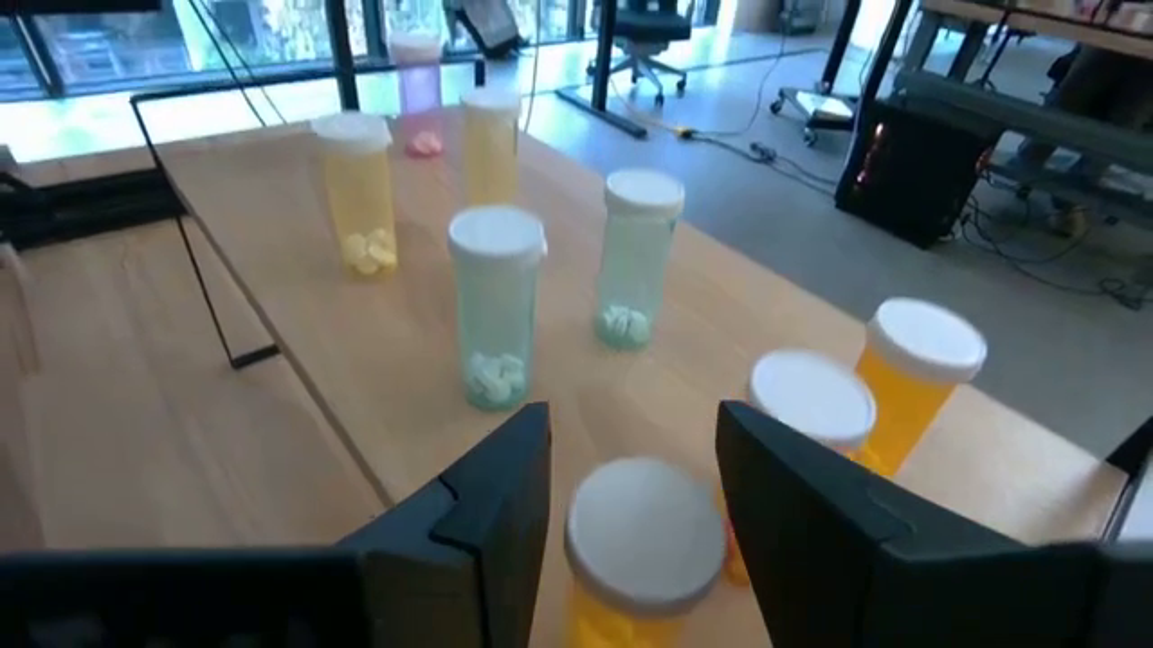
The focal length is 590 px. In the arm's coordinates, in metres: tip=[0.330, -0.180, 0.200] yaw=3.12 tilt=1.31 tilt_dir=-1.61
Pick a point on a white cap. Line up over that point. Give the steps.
White cap: pixel (806, 389)
Where the gripper would land: (608, 604)
Offset right in the image: about 0.038 m
Offset up in the image: about 0.019 m
Image right, in the arm's axes = (cos(yaw), sin(yaw)) = (cos(3.12), sin(3.12)) = (-1.000, 0.022)
Image up, in the arm's axes = (-sin(yaw), cos(yaw)) = (-0.022, -1.000)
Move = offset right * image right + offset up * image up = 0.038 * (-1.000, 0.022) + 0.019 * (-0.022, -1.000) = (-0.038, -0.018) m
New position = tip + move = (0.330, -0.180) + (-0.038, -0.018) = (0.292, -0.198) m
Length of the move = sqrt((-0.038)^2 + (-0.018)^2) = 0.042 m
Already lined up (within 0.02 m)? 0.042 >= 0.02, so no
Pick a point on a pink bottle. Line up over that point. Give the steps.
Pink bottle: pixel (415, 47)
Where the gripper would land: (608, 604)
Offset right in the image: about -0.102 m
Offset up in the image: about 0.247 m
Image right, in the arm's axes = (cos(yaw), sin(yaw)) = (cos(3.12), sin(3.12)) = (-1.000, 0.022)
Image up, in the arm's axes = (-sin(yaw), cos(yaw)) = (-0.022, -1.000)
Move = offset right * image right + offset up * image up = -0.102 * (-1.000, 0.022) + 0.247 * (-0.022, -1.000) = (0.097, -0.249) m
New position = tip + move = (0.330, -0.180) + (0.097, -0.249) = (0.427, -0.429) m
Length of the move = sqrt(0.097^2 + (-0.249)^2) = 0.267 m
Already lined up (within 0.02 m)? 0.267 >= 0.02, so no
